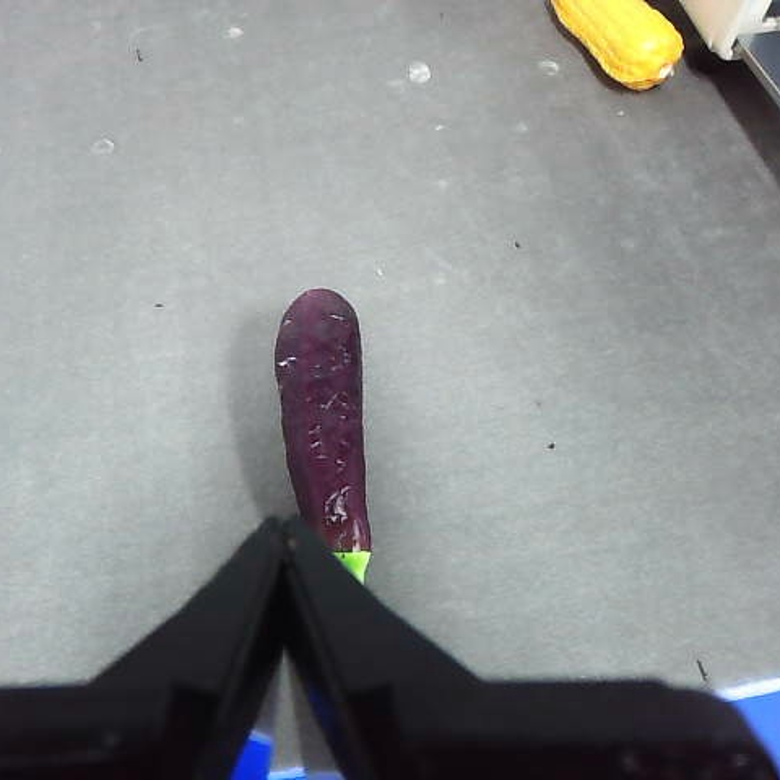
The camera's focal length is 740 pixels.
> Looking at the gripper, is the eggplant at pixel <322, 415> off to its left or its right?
Right
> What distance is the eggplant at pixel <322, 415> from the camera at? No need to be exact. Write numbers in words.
Thirty-four centimetres
